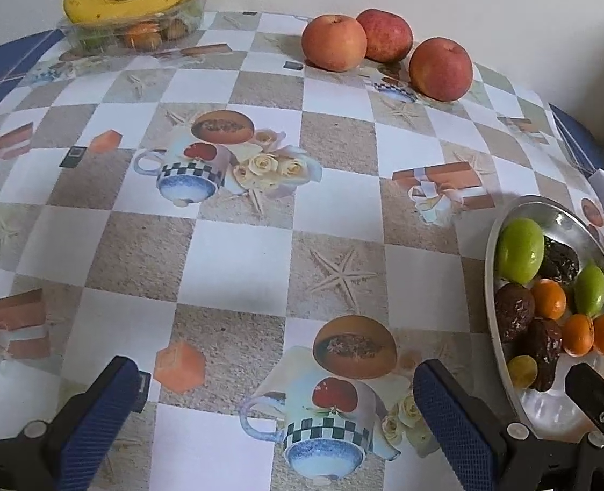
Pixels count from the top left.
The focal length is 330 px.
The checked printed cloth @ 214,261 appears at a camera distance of 206 mm.
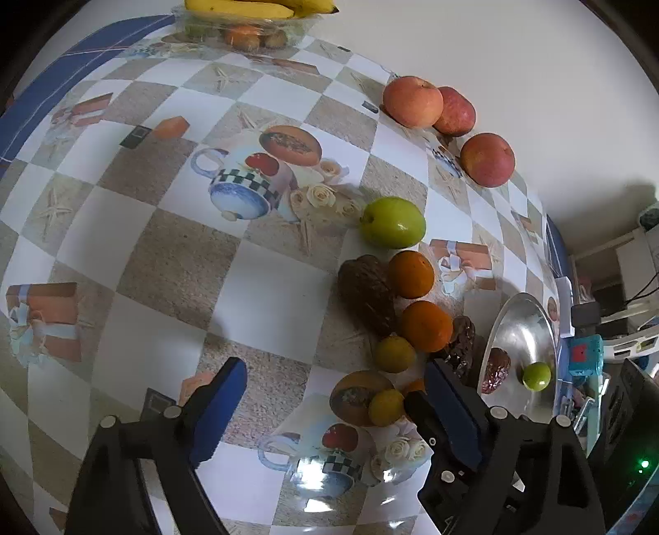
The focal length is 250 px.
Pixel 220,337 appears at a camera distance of 134 mm.
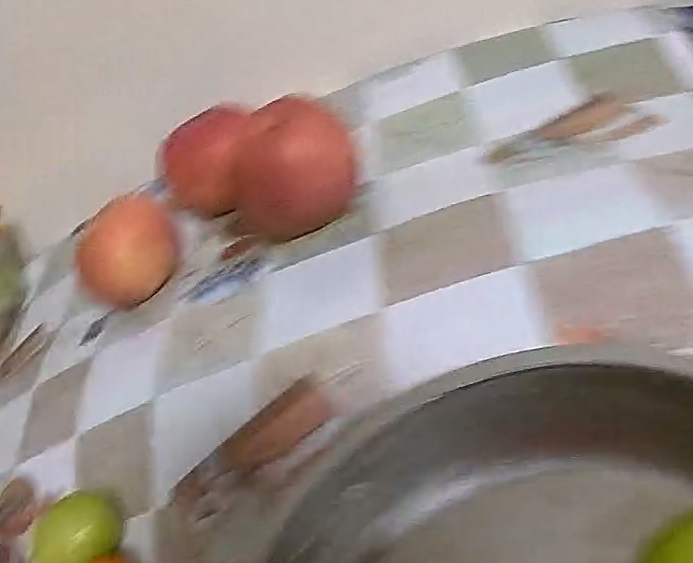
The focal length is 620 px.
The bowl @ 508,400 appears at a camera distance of 205 mm.
